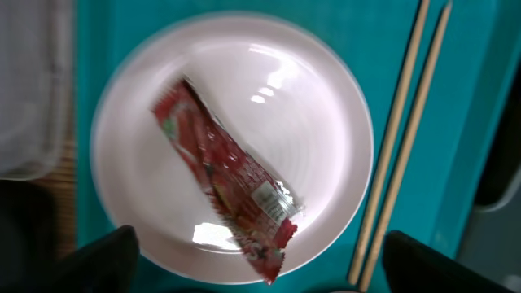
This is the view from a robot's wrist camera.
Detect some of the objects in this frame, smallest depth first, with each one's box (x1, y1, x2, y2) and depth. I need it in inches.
- clear plastic container: [0, 0, 72, 180]; 6.3 in
- black object: [0, 181, 55, 288]; 6.7 in
- white plate: [91, 15, 374, 284]; 7.4 in
- red snack packet: [153, 80, 299, 284]; 7.5 in
- wooden chopstick: [359, 2, 452, 292]; 8.0 in
- teal tray: [77, 0, 521, 292]; 8.2 in
- wooden chopstick: [348, 0, 430, 285]; 8.3 in

